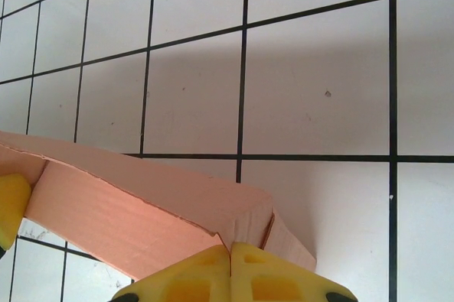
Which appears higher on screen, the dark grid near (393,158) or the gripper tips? the dark grid near (393,158)
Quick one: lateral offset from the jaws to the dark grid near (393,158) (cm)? right: 9.6 centimeters
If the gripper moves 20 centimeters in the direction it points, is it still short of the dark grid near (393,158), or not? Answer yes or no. no
